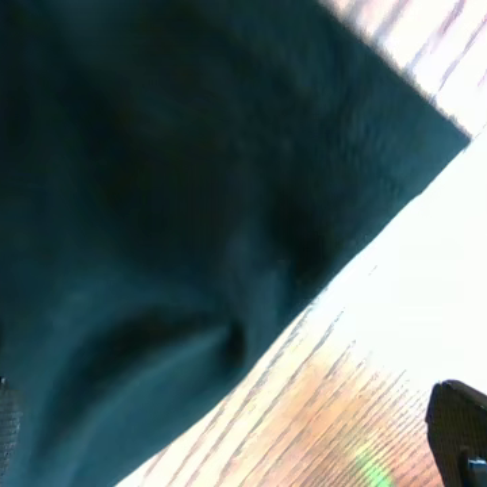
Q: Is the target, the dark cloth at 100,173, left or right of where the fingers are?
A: Left
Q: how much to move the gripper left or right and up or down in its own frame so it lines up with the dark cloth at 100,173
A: 3.1 centimeters left; 4.1 centimeters up
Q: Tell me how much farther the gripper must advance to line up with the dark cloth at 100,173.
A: 3.6 centimeters
